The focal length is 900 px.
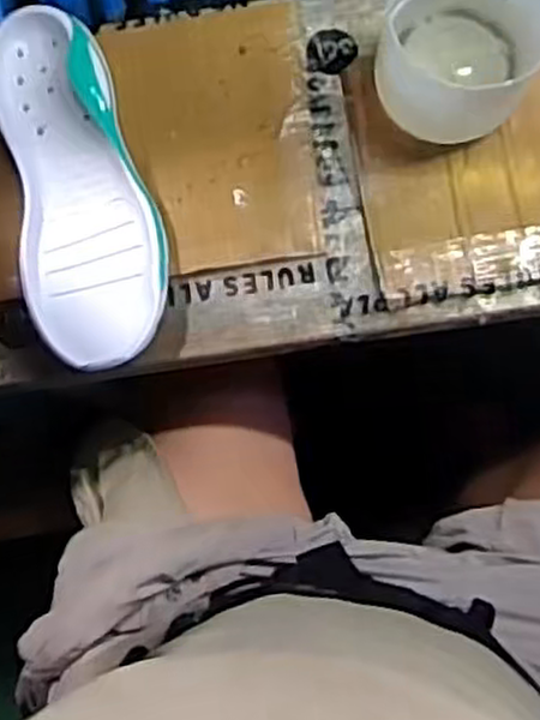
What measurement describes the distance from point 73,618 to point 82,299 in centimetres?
22.9

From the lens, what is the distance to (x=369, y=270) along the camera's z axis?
0.571 meters

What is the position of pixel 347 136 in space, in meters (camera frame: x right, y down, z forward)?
(0.050, -0.145, 0.579)

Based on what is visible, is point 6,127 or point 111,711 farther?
point 6,127

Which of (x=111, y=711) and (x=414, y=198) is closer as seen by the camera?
(x=111, y=711)

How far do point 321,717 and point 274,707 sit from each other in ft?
0.066

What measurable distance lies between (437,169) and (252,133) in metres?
0.121

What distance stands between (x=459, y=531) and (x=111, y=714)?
0.382 meters

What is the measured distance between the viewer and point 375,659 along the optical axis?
430 millimetres

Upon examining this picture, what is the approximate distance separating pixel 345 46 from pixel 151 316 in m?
0.222

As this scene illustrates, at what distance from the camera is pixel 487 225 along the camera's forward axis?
57.1 cm

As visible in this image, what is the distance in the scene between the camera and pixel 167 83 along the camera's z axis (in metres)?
0.587

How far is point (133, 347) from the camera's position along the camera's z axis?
0.546 meters

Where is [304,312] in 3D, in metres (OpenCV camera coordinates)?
(0.022, -0.030, 0.572)

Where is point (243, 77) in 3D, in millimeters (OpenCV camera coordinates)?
(-18, -186, 586)

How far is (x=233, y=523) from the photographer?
650mm

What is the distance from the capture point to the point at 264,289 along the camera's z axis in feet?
1.888

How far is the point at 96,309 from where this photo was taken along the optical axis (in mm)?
551

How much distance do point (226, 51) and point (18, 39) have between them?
0.441 feet

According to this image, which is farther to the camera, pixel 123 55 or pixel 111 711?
pixel 123 55

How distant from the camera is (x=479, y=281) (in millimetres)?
567
